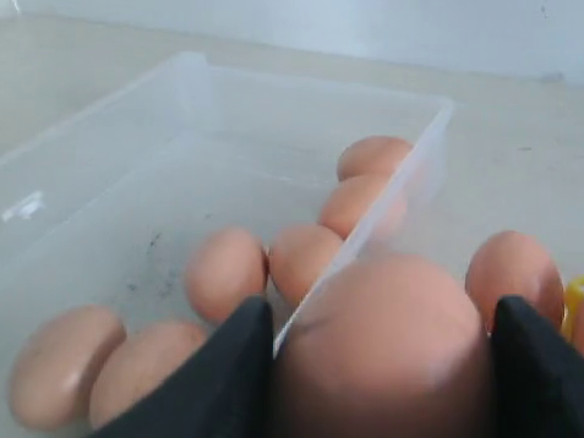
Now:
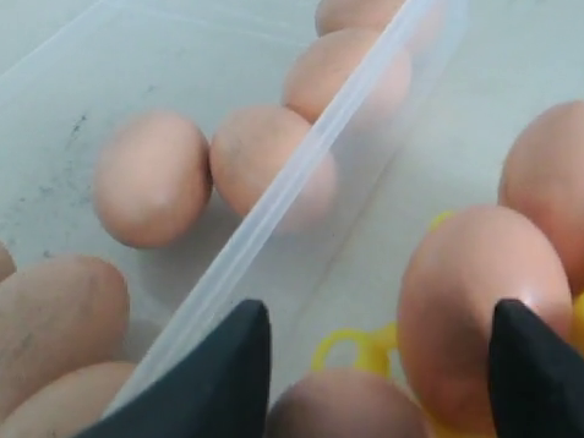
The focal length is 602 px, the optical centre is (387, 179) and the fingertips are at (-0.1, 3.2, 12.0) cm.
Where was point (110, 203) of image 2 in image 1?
[200, 291]
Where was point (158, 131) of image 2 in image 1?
[234, 240]
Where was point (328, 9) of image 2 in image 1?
[348, 161]
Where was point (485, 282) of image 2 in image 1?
[466, 330]
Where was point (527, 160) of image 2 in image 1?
[479, 268]
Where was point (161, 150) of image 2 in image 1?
[237, 253]
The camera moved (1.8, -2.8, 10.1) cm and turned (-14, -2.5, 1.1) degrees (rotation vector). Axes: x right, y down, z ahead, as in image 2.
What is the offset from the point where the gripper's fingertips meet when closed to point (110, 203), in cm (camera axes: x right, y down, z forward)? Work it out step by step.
In image 1: (200, 291)
Lens distortion: small
Without the rotation = (200, 291) rotated by (14, 2.5, -1.1) degrees = (232, 145)
Shift in x = 232 − 110 = 122 px
Pixels from centre = 232 − 387 = -155 px
Depth = (focal length × move right − pixels from centre × move ahead) / shift = (602 × 1.8 − (-155) × 10.1) / 122 = (1083.6 − (-1565.5)) / 122 = 2649.1 / 122 = 21.7 cm
Right of the camera = (x − centre x) × depth / focal length = (110 − 387) × 21.7 / 602 = -10.0 cm
Down from the camera = (y − centre y) × depth / focal length = (203 − 179) × 21.7 / 602 = 0.9 cm
Offset = (right, down, depth) − fingertips = (-10.0, 0.9, 21.7) − (-0.1, 3.2, 12.0) = (-9.9, -2.3, 9.7) cm
Would closing now pinch that exact spot? no
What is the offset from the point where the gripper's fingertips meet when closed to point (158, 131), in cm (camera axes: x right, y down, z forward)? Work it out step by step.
In image 1: (234, 240)
Lens distortion: small
Without the rotation = (234, 240) rotated by (14, 2.5, -1.1) degrees = (261, 95)
Shift in x = 261 − 158 = 103 px
Pixels from centre = 261 − 387 = -126 px
Depth = (focal length × move right − pixels from centre × move ahead) / shift = (602 × 1.8 − (-126) × 10.1) / 103 = (1083.6 − (-1272.6)) / 103 = 2356.2 / 103 = 22.9 cm
Right of the camera = (x − centre x) × depth / focal length = (158 − 387) × 22.9 / 602 = -8.7 cm
Down from the camera = (y − centre y) × depth / focal length = (131 − 179) × 22.9 / 602 = -1.8 cm
Offset = (right, down, depth) − fingertips = (-8.7, -1.8, 22.9) − (-0.1, 3.2, 12.0) = (-8.6, -5.0, 10.9) cm
Would closing now pinch that exact spot? no
